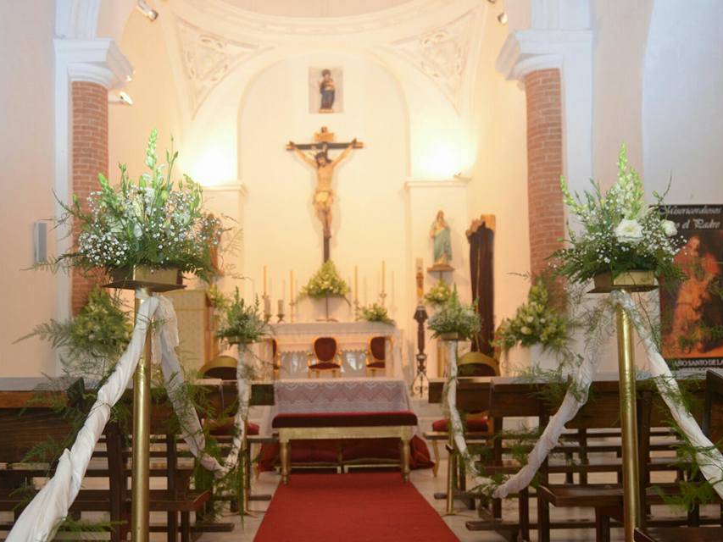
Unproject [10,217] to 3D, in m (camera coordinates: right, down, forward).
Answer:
(-3.50, -0.54, 8.98)

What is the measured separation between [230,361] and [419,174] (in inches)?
313

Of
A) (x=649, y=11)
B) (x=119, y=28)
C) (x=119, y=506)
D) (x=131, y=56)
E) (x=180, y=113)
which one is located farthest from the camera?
(x=180, y=113)

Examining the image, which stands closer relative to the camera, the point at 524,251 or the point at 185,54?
the point at 524,251

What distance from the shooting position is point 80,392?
3.54 m

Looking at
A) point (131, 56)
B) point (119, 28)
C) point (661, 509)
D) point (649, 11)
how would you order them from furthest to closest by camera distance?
point (131, 56)
point (119, 28)
point (649, 11)
point (661, 509)

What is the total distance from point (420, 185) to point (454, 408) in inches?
380

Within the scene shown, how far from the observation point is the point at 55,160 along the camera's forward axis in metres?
10.2

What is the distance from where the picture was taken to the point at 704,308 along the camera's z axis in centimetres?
896

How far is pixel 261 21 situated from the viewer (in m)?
16.0

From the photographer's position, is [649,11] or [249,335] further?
[649,11]

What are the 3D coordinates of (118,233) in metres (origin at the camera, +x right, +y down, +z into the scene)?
(-1.03, -0.16, 3.82)

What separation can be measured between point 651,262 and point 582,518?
9.45ft

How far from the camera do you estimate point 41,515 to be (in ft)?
9.21

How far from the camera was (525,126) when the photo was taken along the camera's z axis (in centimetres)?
1170

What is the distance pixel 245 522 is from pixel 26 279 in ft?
14.0

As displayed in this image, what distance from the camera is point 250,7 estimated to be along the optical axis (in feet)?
52.5

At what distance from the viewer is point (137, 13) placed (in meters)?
13.8

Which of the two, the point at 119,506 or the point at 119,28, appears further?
the point at 119,28

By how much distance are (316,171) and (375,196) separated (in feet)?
3.87

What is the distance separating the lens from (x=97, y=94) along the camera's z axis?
1056 cm

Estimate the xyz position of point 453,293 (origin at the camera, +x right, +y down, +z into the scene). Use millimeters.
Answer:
(858, 209, 8377)

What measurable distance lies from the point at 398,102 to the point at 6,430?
13.6 m
